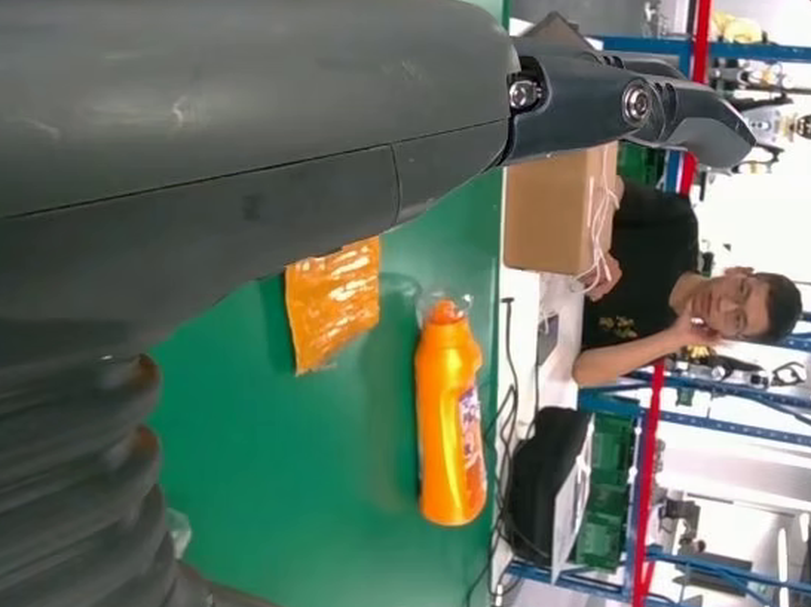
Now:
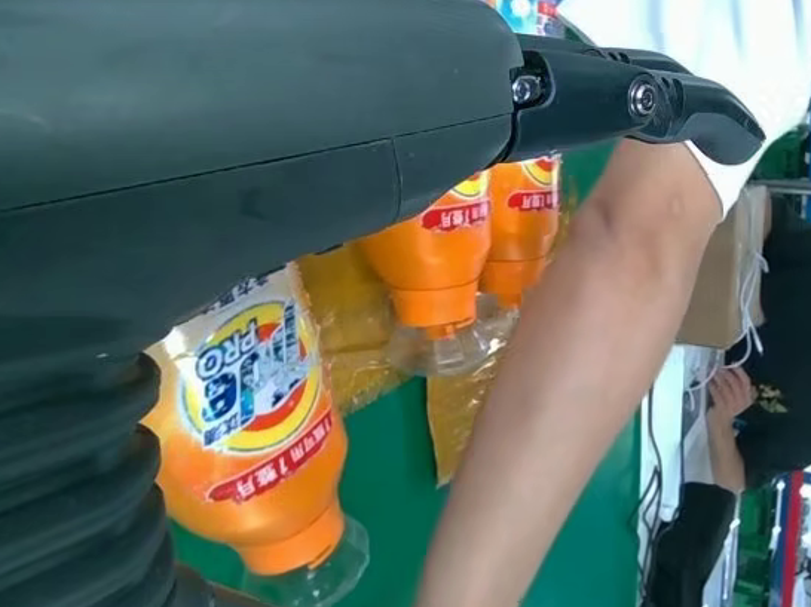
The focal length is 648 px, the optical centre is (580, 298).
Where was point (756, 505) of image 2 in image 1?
[616, 442]
